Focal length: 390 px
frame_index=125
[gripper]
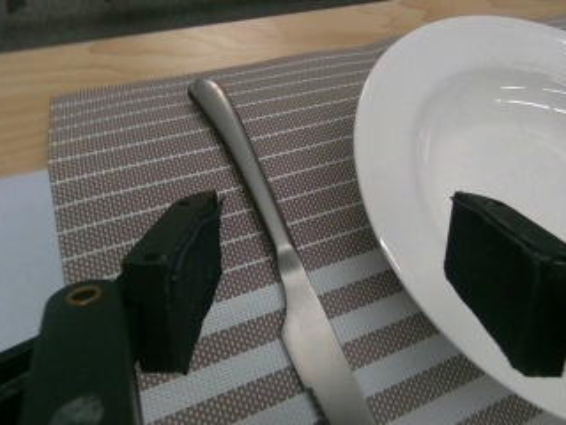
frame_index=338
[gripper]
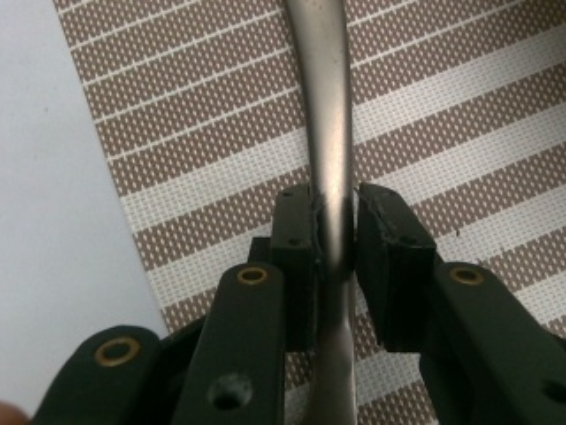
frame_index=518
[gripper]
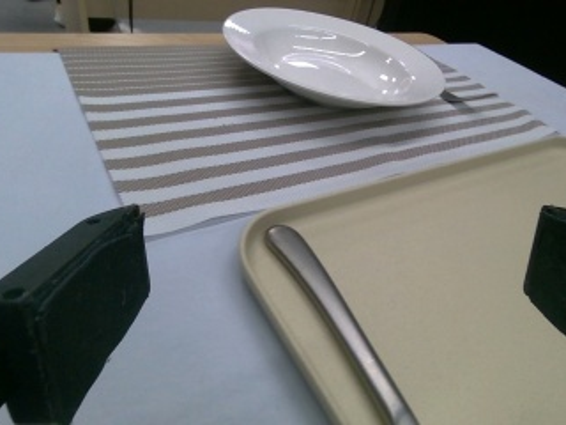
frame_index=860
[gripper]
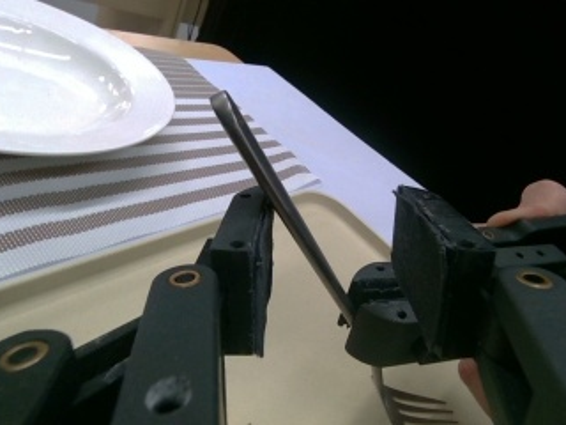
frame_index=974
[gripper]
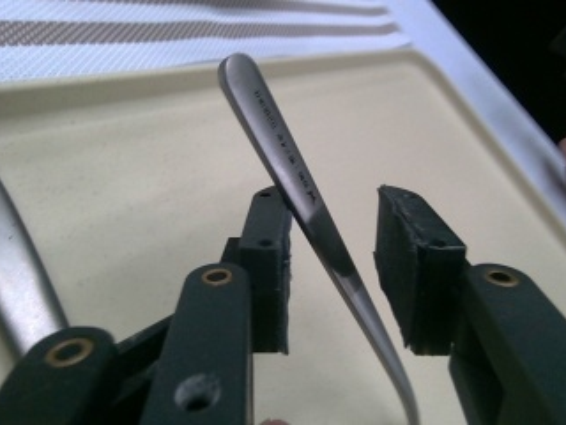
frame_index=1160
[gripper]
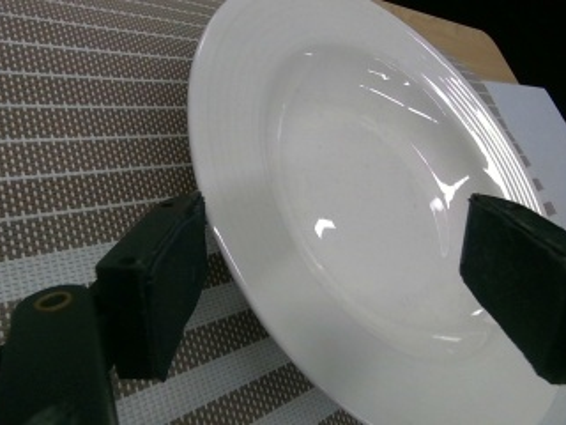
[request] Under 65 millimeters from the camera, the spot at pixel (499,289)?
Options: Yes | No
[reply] No
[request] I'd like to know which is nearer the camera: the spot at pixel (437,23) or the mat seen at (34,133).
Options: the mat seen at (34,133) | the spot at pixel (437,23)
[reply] the mat seen at (34,133)
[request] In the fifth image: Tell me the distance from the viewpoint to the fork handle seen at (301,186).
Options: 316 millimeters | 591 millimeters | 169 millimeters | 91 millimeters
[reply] 91 millimeters
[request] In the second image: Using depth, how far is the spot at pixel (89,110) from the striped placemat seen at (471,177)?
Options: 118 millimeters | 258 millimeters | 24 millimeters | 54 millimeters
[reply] 118 millimeters
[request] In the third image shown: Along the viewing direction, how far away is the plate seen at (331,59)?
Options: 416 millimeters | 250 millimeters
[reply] 416 millimeters
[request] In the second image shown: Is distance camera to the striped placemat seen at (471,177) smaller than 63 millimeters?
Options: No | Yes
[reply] No
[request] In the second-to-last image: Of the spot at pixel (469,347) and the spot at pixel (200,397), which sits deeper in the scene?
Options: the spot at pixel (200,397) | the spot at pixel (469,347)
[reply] the spot at pixel (469,347)
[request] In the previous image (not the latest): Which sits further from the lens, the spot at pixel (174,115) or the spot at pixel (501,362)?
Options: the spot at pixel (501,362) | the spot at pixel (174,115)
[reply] the spot at pixel (174,115)
